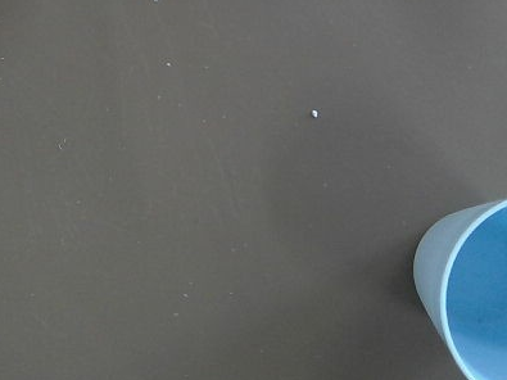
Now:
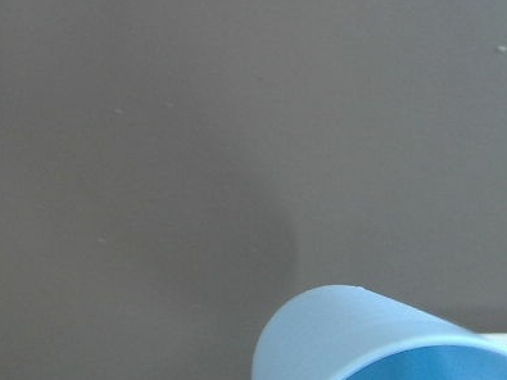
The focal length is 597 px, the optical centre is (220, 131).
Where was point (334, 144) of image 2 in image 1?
out of view
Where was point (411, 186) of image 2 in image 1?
out of view
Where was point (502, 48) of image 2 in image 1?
out of view
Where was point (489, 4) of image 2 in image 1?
out of view
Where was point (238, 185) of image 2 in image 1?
out of view
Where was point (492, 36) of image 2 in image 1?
out of view
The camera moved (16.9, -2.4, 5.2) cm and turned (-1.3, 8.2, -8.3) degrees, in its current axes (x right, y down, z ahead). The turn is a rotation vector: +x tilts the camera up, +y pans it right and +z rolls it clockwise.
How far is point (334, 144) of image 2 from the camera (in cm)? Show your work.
In image 1: out of view, so can't triangulate
Estimated depth ≈ 26.2 cm
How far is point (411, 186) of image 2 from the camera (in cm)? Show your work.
In image 1: out of view, so can't triangulate
Estimated depth ≈ 26.3 cm
